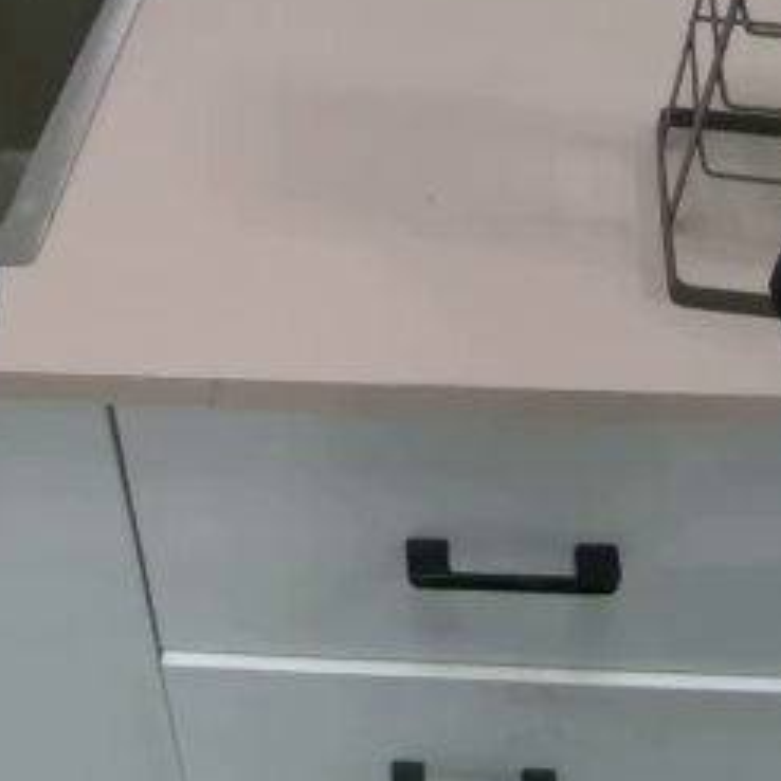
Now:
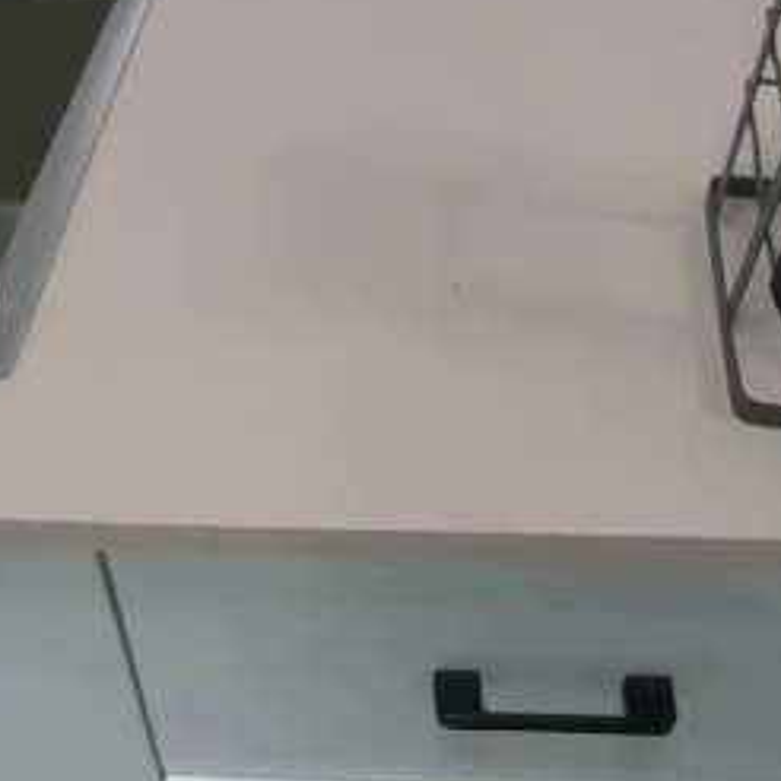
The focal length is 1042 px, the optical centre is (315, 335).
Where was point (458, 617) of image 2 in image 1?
[431, 482]
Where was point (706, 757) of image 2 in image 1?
[648, 625]
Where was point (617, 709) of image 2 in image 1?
[568, 571]
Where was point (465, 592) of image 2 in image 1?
[433, 451]
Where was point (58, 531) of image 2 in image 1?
[73, 384]
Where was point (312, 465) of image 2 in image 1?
[301, 329]
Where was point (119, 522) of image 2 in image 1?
[129, 375]
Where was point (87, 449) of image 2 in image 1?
[104, 315]
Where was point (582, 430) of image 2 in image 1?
[536, 306]
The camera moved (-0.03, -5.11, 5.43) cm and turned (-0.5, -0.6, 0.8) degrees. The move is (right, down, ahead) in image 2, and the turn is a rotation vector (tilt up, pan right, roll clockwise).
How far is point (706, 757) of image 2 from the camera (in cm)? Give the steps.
Match in image 1: (648, 625)
Lens distortion: small
Corrected for the turn = (648, 625) rotated by (0.5, 0.6, -0.8) degrees = (663, 611)
Disparity in y = 611 − 757 = -146 px
Pixels from centre = 611 − 335 = 276 px
Depth = (focal length × move down − pixels from centre × move ahead) / disparity = (1042 × (-5.11) − 276 × 5.43) / (-146) = (-5324.62 − 1498.68) / (-146) = -6823.3 / (-146) = 46.7 cm
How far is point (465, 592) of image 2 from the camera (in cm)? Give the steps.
Match in image 1: (433, 451)
Lens distortion: small
Corrected for the turn = (433, 451) rotated by (0.5, 0.6, -0.8) degrees = (445, 440)
Disparity in y = 440 − 592 = -152 px
Pixels from centre = 440 − 335 = 105 px
Depth = (focal length × move down − pixels from centre × move ahead) / disparity = (1042 × (-5.11) − 105 × 5.43) / (-152) = (-5324.62 − 570.15) / (-152) = -5894.77 / (-152) = 38.8 cm
